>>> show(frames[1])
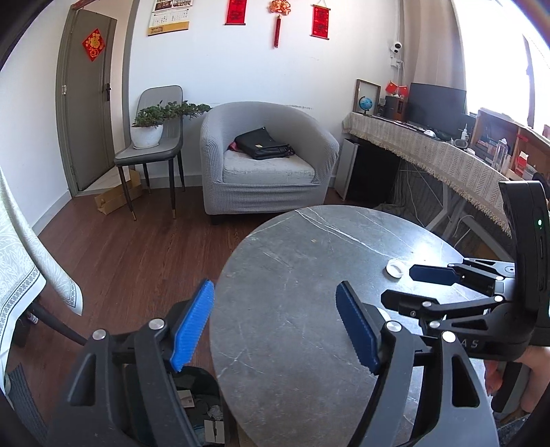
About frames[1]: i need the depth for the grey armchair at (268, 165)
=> 105.0 cm
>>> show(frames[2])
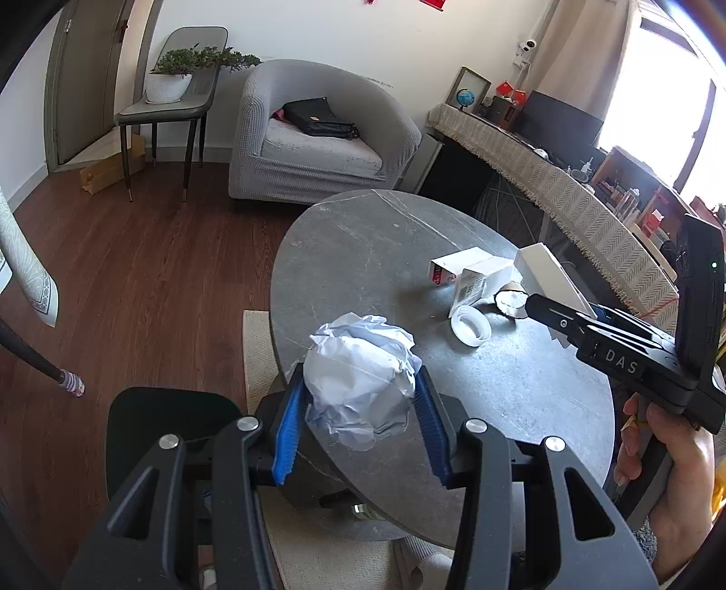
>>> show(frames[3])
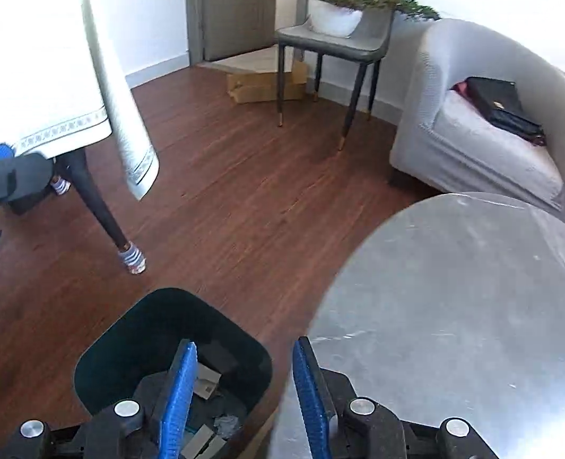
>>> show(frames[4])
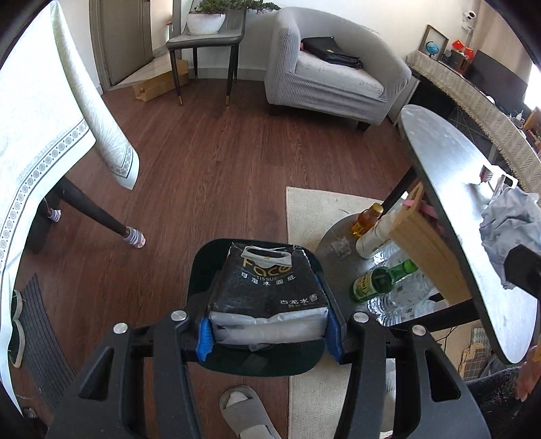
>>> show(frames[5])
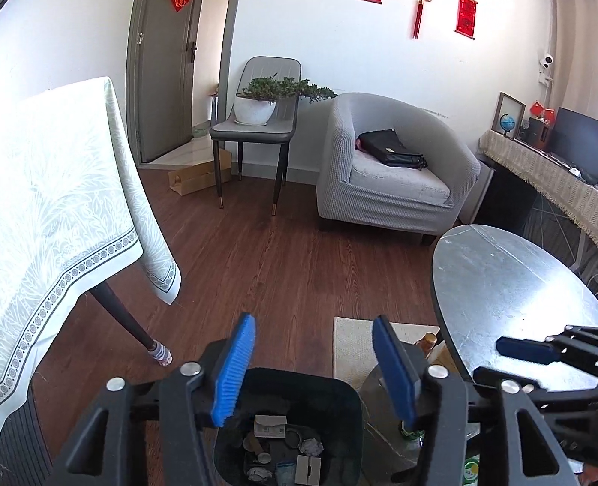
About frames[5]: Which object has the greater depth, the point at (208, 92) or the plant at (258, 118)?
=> The point at (208, 92)
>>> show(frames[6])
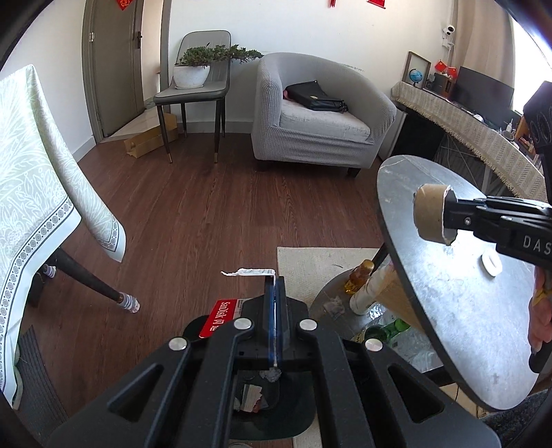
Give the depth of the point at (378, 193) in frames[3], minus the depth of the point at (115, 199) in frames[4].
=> 46.1 cm
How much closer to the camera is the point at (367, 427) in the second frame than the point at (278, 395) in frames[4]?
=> 33.4 cm
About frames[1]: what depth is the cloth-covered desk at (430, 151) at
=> 79.5 cm
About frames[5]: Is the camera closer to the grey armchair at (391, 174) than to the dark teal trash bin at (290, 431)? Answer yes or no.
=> No
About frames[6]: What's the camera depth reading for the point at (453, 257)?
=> 16.5 cm
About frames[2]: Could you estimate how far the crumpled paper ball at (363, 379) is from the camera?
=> 9.9 cm
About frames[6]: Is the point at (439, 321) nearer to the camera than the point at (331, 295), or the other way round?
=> The point at (439, 321)
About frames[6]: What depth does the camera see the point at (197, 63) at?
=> 78.6 cm
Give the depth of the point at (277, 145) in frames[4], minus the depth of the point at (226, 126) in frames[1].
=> -25.6 cm
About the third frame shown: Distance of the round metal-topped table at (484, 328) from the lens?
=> 17.3 cm
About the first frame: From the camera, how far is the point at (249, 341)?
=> 18.2 cm
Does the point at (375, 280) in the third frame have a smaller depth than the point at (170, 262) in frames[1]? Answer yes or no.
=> Yes
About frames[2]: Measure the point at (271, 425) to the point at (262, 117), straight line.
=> 96.9 cm
